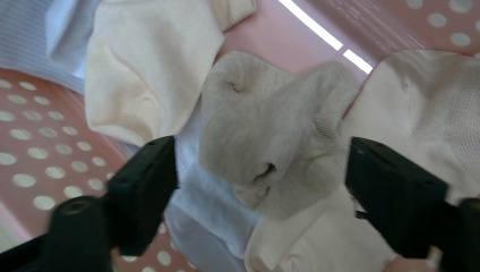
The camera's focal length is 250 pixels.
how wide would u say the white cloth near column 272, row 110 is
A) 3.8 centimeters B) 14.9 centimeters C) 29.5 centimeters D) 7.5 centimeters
D)
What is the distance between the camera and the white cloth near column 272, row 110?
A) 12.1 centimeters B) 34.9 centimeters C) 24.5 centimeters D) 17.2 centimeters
A)
